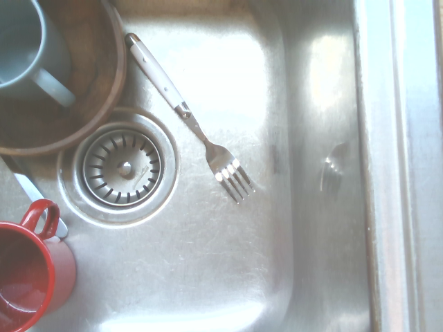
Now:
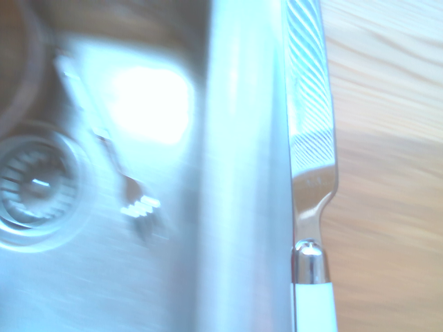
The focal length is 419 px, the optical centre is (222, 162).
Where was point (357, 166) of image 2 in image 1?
out of view
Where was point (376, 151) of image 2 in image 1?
out of view
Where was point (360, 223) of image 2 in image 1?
out of view
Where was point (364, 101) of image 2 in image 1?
out of view
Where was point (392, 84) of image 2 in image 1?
out of view
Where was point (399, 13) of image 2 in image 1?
out of view
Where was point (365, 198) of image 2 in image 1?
out of view
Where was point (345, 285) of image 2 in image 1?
out of view
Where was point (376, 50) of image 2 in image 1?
out of view
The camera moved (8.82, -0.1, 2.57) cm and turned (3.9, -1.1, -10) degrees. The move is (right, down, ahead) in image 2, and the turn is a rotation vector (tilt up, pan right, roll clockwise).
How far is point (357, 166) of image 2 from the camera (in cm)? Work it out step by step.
Same point in image 1: out of view, so can't triangulate
Depth by eye ~ 18.5 cm
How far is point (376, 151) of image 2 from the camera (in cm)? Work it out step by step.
Same point in image 1: out of view, so can't triangulate
Depth by eye ~ 18.6 cm
